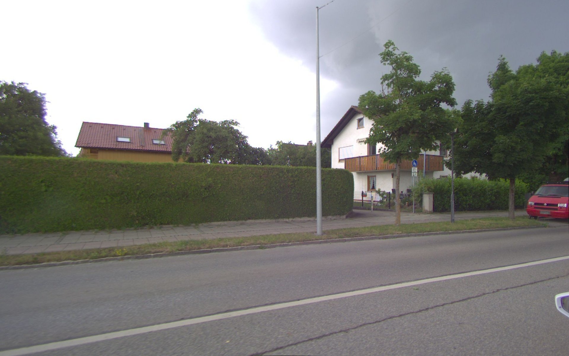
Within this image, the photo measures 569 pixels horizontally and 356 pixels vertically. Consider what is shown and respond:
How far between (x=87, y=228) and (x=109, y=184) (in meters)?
1.50

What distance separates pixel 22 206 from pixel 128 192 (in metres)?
2.55

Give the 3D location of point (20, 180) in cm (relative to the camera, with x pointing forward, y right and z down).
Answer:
(774, -707, 2)

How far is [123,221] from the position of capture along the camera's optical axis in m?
9.20

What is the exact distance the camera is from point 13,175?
7692 mm

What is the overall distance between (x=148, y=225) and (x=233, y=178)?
3197 millimetres

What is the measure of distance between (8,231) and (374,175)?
22579 mm

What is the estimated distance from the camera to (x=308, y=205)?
12.5 meters

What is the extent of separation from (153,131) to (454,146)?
29.9 m

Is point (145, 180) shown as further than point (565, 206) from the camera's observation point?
No

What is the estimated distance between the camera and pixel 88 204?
850 cm

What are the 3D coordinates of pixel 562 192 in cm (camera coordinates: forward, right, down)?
(1494, 1410, 64)

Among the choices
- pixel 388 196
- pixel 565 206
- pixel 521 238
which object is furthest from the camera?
pixel 388 196

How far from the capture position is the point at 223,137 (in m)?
16.1

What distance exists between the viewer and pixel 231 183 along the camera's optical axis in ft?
35.0

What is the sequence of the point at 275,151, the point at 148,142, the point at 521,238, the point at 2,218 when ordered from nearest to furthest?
1. the point at 2,218
2. the point at 521,238
3. the point at 148,142
4. the point at 275,151

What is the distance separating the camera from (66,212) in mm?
8362

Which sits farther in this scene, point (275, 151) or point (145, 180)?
point (275, 151)

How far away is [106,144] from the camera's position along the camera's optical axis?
1065 inches

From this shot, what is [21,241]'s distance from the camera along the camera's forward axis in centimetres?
745

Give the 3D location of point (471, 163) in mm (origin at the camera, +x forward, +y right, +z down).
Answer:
(12974, 8202, -733)

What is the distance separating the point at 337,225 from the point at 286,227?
211cm

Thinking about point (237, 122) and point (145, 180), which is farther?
point (237, 122)
